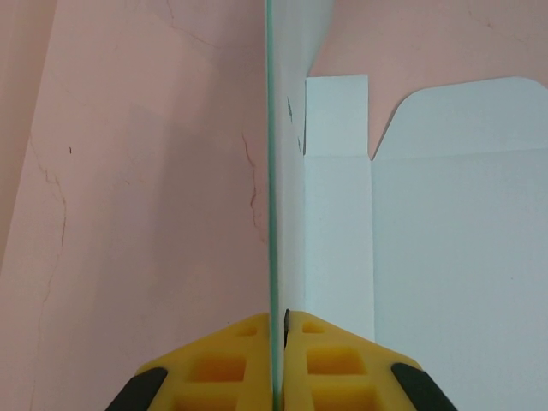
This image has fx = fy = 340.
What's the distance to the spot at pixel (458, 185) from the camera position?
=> The depth is 18 centimeters.
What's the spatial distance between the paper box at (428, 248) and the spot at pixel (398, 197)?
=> Close to 3 centimeters.
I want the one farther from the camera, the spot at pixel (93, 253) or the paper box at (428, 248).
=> It's the spot at pixel (93, 253).
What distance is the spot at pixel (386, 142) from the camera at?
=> Its depth is about 19 centimeters.
